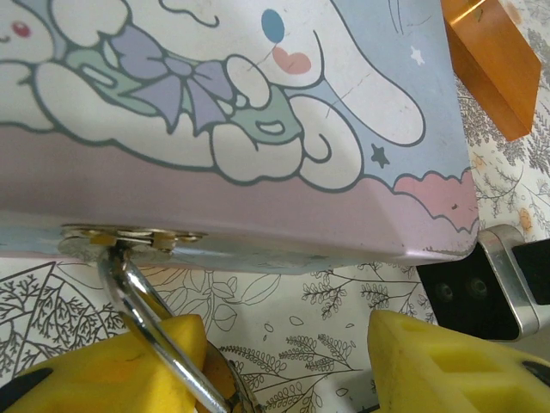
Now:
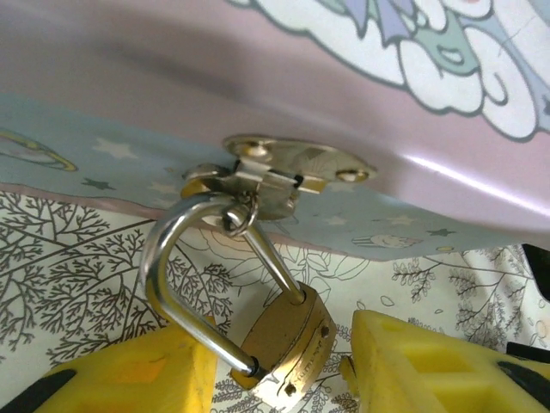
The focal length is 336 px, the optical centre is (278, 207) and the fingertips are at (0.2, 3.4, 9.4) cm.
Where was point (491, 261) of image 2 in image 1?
[404, 273]
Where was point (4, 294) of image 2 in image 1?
out of view
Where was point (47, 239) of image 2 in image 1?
out of view
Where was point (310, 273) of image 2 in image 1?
[215, 302]
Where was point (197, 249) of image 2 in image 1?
[93, 288]
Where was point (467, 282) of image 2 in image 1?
[380, 295]
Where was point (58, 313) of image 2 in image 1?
out of view
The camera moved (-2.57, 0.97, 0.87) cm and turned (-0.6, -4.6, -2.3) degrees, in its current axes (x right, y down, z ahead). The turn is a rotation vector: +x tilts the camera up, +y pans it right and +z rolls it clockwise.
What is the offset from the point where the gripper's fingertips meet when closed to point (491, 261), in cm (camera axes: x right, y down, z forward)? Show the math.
In image 1: (404, 273)
Lens distortion: small
With the camera's turn undone = (404, 273) rotated by (0.6, 4.6, 2.3) degrees = (433, 277)
Shift in x = 433 − 491 = -58 px
Pixels from centre = 433 − 278 = 155 px
Depth = (focal length × move right − pixels from centre × move ahead) ÷ shift = (336 × (-2.57) − 155 × 0.87) ÷ (-58) = (-863.52 − 134.85) ÷ (-58) = -998.37 ÷ (-58) = 17.2 cm
Right of the camera ≈ 11.1 cm
Down from the camera ≈ 2.8 cm
Offset = (right, down, depth) − fingertips = (11.1, 2.8, 17.2) − (0.2, 3.4, 9.4) = (10.9, -0.6, 7.8) cm
Between the fingers? no
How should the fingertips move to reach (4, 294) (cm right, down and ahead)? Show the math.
In image 1: out of view, so can't triangulate
Depth ≈ 7.8 cm
Right of the camera = (x − centre x) × depth ÷ focal length = (4 − 278) × 7.8 ÷ 336 = -6.4 cm
Down from the camera = (y − centre y) × depth ÷ focal length = (294 − 207) × 7.8 ÷ 336 = 2.0 cm
Offset = (right, down, depth) − fingertips = (-6.4, 2.0, 7.8) − (0.2, 3.4, 9.4) = (-6.6, -1.4, -1.6) cm
Between the fingers? no
